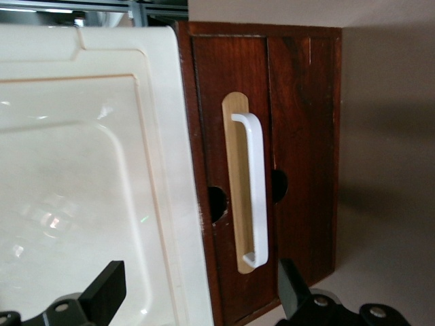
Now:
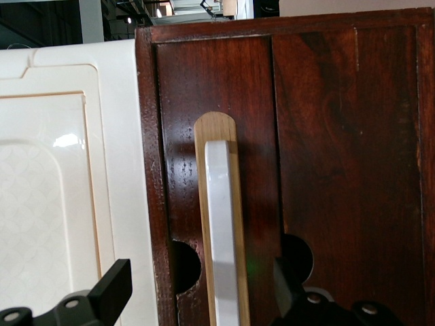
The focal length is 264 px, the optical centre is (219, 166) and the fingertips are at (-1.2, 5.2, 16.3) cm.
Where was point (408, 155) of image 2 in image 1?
[329, 116]
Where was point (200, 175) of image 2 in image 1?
[228, 138]
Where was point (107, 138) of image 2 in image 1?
[158, 115]
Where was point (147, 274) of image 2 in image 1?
[193, 214]
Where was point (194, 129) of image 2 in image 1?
[222, 105]
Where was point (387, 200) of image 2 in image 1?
[320, 142]
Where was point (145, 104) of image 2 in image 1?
[188, 86]
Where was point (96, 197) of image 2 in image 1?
[152, 163]
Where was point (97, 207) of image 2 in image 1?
[153, 171]
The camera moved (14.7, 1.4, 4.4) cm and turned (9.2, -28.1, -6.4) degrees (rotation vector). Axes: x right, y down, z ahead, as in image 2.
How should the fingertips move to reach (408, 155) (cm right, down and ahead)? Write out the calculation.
Match in image 1: (329, 116)
Lens distortion: small
Corrected for the turn = (329, 116) rotated by (-9.2, 28.1, 6.4) degrees = (542, 175)
Disparity in x = 542 - 408 = 134 px
Pixels from centre = 542 - 219 = 323 px
Depth = (focal length · move right - pixels from centre · move ahead) / disparity = (264 · 14.7 - 323 · 4.4) / 134 = (3880.8 - 1421.2) / 134 = 2459.6 / 134 = 18.4 cm
Right of the camera = (x - centre x) · depth / focal length = (408 - 219) · 18.4 / 264 = 13.2 cm
Down from the camera = (y - centre y) · depth / focal length = (155 - 166) · 18.4 / 264 = -0.8 cm
Offset = (right, down, depth) - fingertips = (13.2, -0.8, 18.4) - (-1.2, 5.2, 16.3) = (14.4, -6.0, 2.1) cm
Is that point where the fingertips would close? no
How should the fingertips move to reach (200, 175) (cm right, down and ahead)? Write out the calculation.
Match in image 1: (228, 138)
Lens distortion: small
Corrected for the turn = (228, 138) rotated by (-9.2, 28.1, 6.4) degrees = (373, 190)
Disparity in x = 373 - 200 = 173 px
Pixels from centre = 373 - 219 = 154 px
Depth = (focal length · move right - pixels from centre · move ahead) / disparity = (264 · 14.7 - 154 · 4.4) / 173 = (3880.8 - 677.6) / 173 = 3203.2 / 173 = 18.5 cm
Right of the camera = (x - centre x) · depth / focal length = (200 - 219) · 18.5 / 264 = -1.3 cm
Down from the camera = (y - centre y) · depth / focal length = (175 - 166) · 18.5 / 264 = 0.6 cm
Offset = (right, down, depth) - fingertips = (-1.3, 0.6, 18.5) - (-1.2, 5.2, 16.3) = (-0.1, -4.6, 2.2) cm
Is that point where the fingertips would close? no
